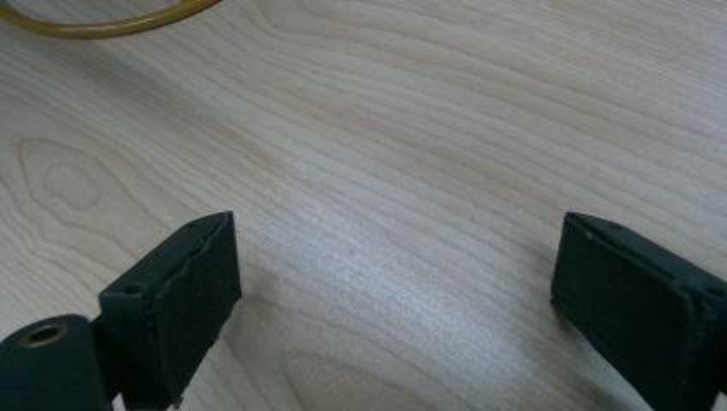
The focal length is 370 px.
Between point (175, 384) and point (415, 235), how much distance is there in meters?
0.070

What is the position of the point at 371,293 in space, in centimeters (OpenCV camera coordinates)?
(0.2, 2.4, 10.3)

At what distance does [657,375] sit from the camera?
6.1 centimetres

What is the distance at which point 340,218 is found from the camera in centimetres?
11.3

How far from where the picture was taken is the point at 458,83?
0.438ft

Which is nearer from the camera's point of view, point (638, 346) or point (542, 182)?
point (638, 346)

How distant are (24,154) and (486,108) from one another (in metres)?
0.163

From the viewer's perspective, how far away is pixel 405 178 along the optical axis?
0.387 feet

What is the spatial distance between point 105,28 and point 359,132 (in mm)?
119

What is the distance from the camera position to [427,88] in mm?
133

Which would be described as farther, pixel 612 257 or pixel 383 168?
pixel 383 168

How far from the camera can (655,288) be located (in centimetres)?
6.0

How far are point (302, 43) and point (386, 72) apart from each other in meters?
0.037

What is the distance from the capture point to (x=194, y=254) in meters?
0.070

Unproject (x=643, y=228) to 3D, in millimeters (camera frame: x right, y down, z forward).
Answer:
(80, 7, 106)

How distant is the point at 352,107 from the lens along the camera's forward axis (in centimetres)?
13.2

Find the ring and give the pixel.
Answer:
(112, 26)

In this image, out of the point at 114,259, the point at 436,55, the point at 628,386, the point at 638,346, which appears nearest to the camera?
the point at 638,346
